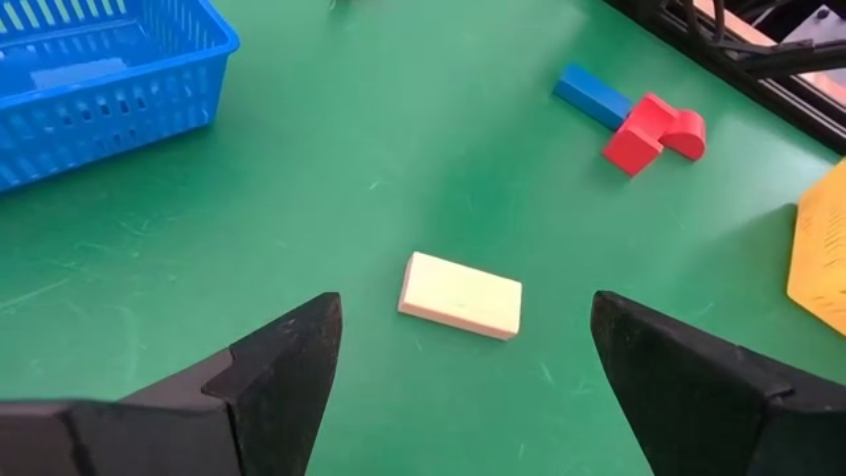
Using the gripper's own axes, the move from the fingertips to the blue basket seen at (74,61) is 19.8 cm left, 6.9 cm up and 14.7 cm forward.
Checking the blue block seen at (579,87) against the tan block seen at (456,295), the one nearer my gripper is the tan block.
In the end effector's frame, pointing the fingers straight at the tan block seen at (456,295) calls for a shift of 0.5 cm right and 4.3 cm down.
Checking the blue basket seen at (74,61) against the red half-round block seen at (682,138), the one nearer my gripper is the blue basket.
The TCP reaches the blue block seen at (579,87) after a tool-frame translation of 10.8 cm right, 5.5 cm up and 25.7 cm forward.
